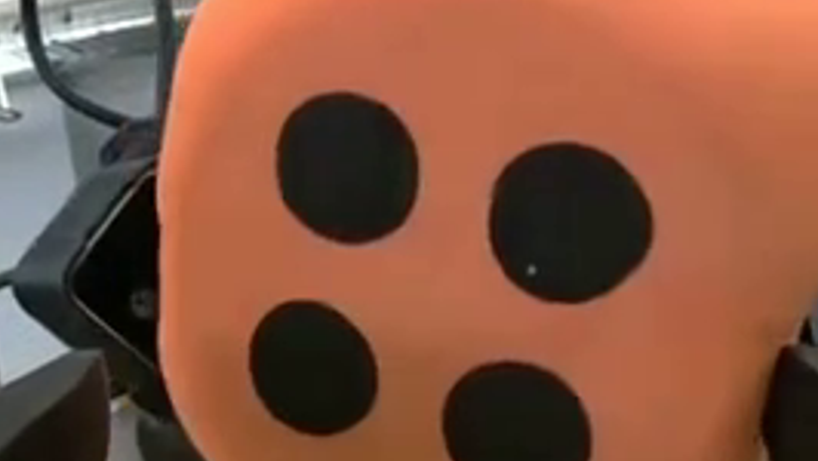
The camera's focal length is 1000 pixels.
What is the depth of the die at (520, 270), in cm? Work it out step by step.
True span ≈ 7.1 cm
Endpoints: (161, 218), (804, 312)
Span in pixels = √((804 - 161)² + (312 - 218)²) = 650 px
Distance = focal length · true span / span in pixels = 1000 · 7.1 / 650 = 10.9 cm
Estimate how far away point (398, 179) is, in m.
0.108
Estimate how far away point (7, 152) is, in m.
5.215
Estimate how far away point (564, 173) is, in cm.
10.2
